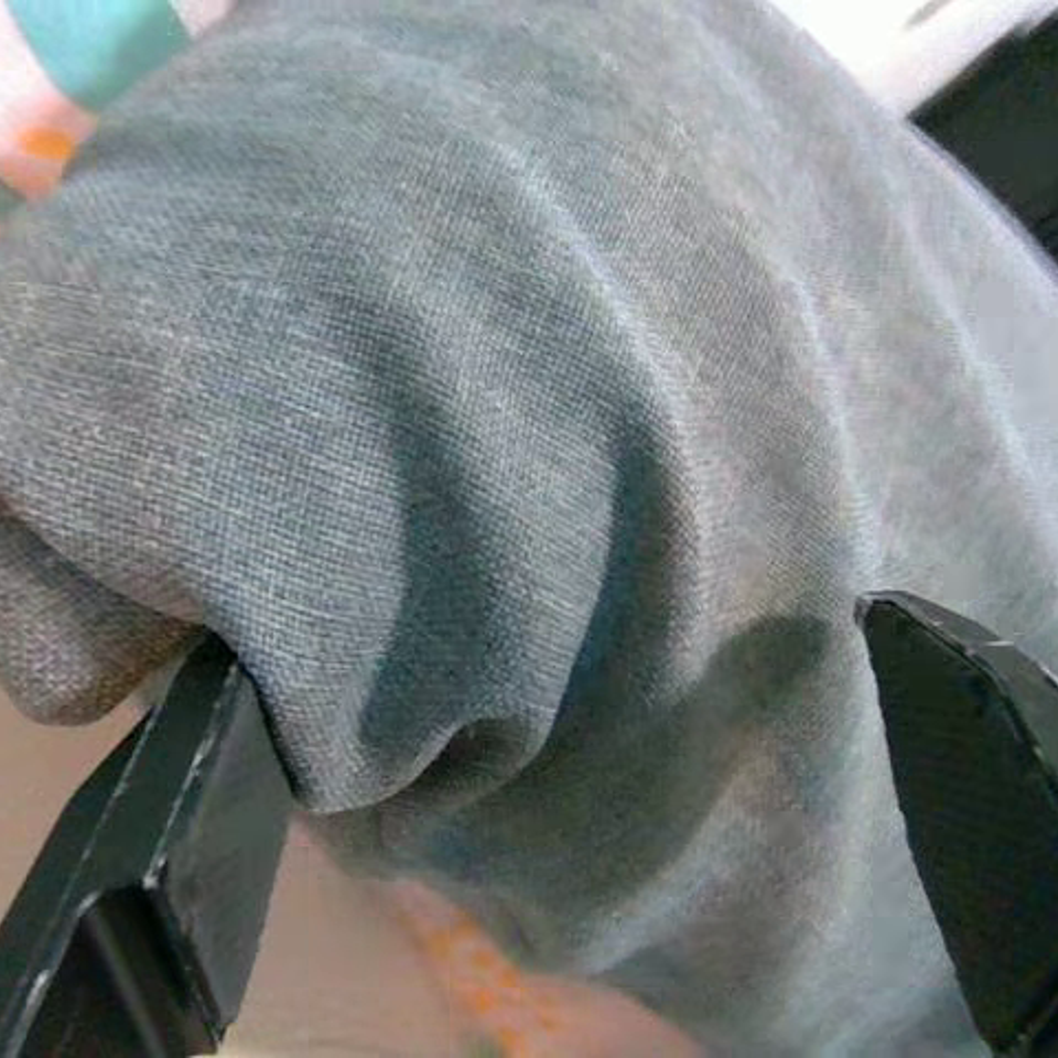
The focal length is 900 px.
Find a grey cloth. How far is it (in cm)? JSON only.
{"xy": [545, 441], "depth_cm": 9.7}
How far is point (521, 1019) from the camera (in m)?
0.282
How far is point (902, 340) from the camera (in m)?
0.137
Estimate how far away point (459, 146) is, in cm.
10.0
